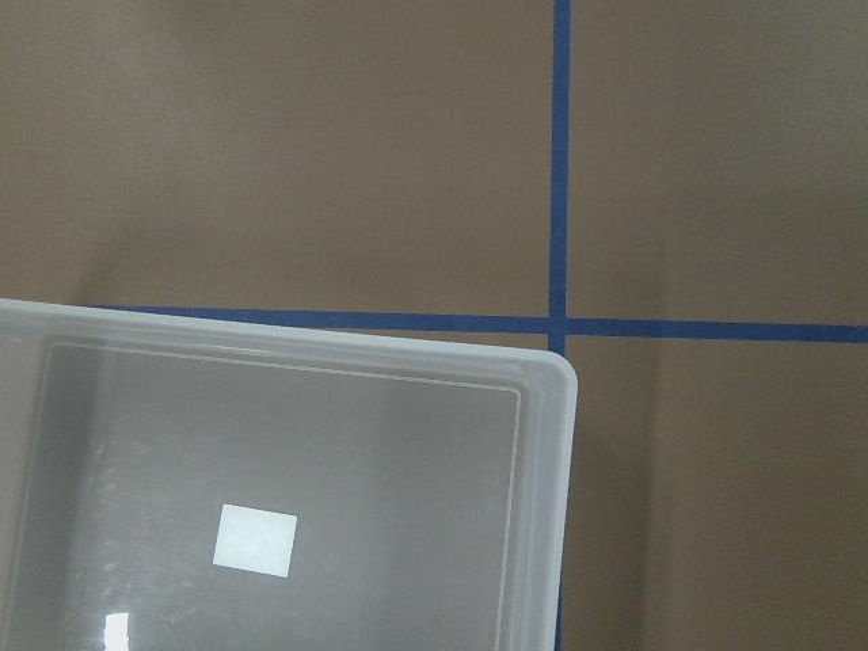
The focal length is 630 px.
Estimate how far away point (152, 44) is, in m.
0.405
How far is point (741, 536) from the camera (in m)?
0.354
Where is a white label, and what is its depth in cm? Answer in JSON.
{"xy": [257, 539], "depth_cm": 37.0}
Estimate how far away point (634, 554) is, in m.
0.357
